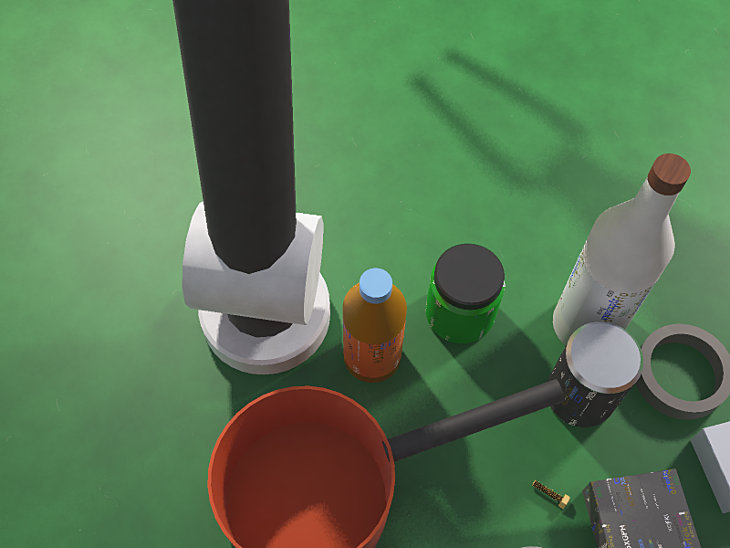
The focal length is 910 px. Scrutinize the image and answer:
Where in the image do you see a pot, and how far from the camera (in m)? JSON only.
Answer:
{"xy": [327, 465], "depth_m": 0.922}

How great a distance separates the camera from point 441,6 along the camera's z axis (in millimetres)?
1216

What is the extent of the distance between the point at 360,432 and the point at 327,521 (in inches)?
3.66

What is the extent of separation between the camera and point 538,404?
83.5 centimetres

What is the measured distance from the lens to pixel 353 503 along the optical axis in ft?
2.97

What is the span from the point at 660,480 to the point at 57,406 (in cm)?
61.5

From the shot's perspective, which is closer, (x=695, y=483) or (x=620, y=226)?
(x=620, y=226)

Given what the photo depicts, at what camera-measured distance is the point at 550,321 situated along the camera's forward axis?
3.291 feet

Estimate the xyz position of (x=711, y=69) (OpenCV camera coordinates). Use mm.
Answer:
(446, -263, 1171)

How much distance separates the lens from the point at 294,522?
35.23 inches

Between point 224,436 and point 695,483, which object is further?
point 695,483

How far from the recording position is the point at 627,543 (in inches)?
33.76

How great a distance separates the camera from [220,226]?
798mm

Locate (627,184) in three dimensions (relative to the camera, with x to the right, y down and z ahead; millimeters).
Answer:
(314, -106, 1088)

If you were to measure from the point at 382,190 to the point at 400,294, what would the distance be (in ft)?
0.79

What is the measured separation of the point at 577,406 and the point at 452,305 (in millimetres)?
159

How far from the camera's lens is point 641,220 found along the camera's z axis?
78.4 cm

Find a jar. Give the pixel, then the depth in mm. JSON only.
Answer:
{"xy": [464, 293], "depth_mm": 910}
